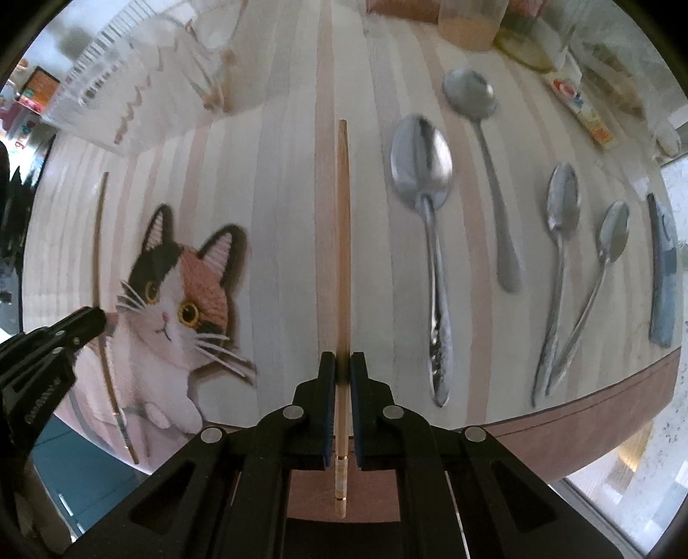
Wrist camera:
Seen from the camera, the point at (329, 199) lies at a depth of 5.3 inches.
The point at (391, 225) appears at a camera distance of 5.2 inches.
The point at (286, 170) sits 5.5 inches from the camera.
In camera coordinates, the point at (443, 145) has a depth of 5.1 inches.
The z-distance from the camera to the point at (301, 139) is 5.5 inches.
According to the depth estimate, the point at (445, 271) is 5.1 inches from the camera.
